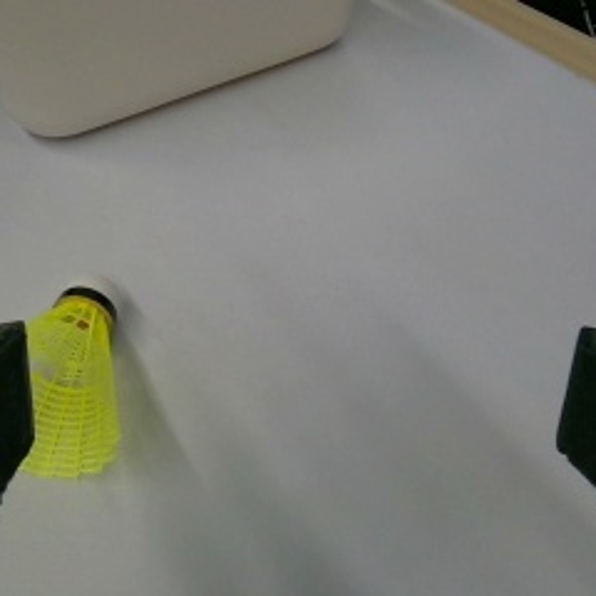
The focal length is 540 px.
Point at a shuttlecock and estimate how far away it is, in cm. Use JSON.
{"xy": [75, 383], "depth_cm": 21.2}
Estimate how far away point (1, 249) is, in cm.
27.4
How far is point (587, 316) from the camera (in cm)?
24.8
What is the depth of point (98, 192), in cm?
29.8
